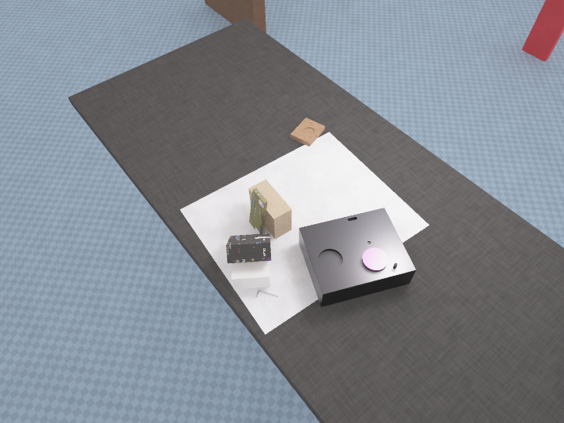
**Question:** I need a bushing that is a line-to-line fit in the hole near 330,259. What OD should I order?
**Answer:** 1.9 inches.

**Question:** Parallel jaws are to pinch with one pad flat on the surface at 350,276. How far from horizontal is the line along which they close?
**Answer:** 90°.

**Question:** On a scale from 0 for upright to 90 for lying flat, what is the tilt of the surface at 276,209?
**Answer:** 90°.

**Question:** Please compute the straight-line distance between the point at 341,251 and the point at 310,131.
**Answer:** 15.4 inches.

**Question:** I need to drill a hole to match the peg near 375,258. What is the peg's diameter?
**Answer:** 1.9 inches.

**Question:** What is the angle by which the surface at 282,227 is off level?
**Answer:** 90°.

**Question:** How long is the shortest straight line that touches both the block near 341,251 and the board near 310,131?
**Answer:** 10.4 inches.

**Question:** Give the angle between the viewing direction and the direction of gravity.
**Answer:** 36°.

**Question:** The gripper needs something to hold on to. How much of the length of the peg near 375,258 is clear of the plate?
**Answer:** 0.3 inches.

